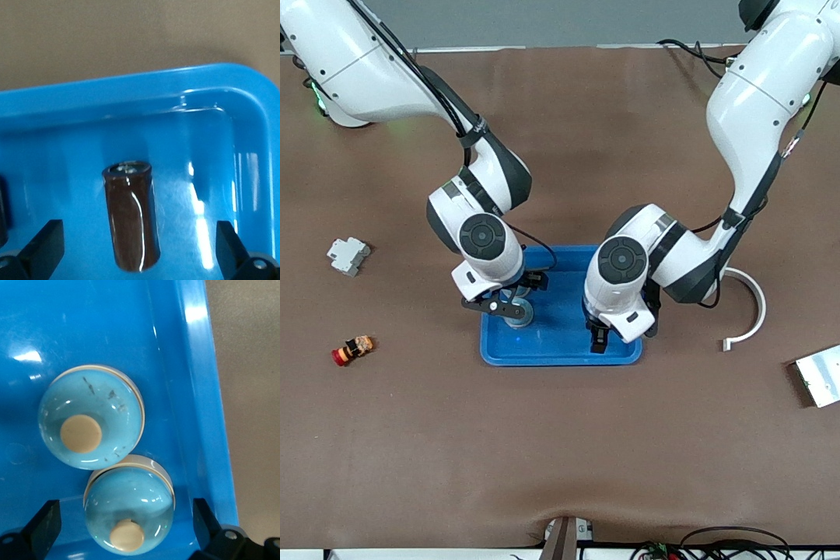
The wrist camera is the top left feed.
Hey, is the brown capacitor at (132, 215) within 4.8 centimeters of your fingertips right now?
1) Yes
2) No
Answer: 1)
